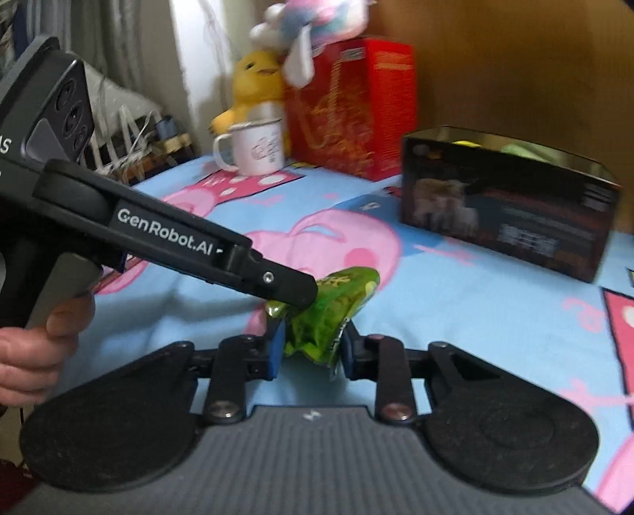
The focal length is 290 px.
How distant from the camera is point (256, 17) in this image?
0.525 metres

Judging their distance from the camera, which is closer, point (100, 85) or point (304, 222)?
point (304, 222)

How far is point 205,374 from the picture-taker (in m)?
0.085

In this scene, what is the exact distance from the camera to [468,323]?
161 mm

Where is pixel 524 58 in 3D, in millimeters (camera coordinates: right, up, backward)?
(274, 253, -237)

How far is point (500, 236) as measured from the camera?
0.209 metres

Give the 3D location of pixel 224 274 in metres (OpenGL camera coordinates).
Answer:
(-0.029, -0.006, -0.096)

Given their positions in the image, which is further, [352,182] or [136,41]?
[136,41]

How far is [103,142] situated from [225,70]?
38.2 centimetres

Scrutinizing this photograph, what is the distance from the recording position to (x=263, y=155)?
443mm

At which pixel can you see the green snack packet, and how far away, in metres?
[331, 313], 0.123 metres

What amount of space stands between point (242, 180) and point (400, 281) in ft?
1.093

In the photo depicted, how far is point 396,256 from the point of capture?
231 mm

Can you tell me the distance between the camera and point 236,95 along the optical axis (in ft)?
1.556

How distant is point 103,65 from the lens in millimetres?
1055

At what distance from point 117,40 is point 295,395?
4.439 feet

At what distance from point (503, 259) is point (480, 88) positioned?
27.0 cm

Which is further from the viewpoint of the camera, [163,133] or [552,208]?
[163,133]
